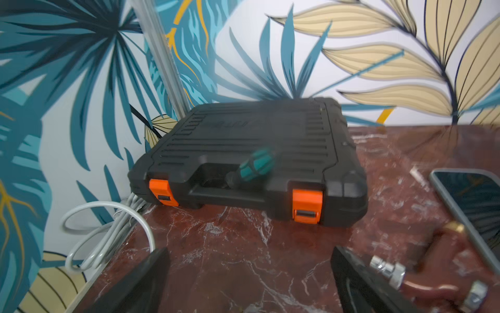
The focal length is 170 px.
After going 30 centimeters forward, am I still short of the teal-and-black screwdriver near column 256, row 162? -> no
How big is the sideways gap from the hand to the teal-and-black screwdriver near column 256, row 162, and which way? Tell me briefly. -> From here, 0.9 centimeters right.
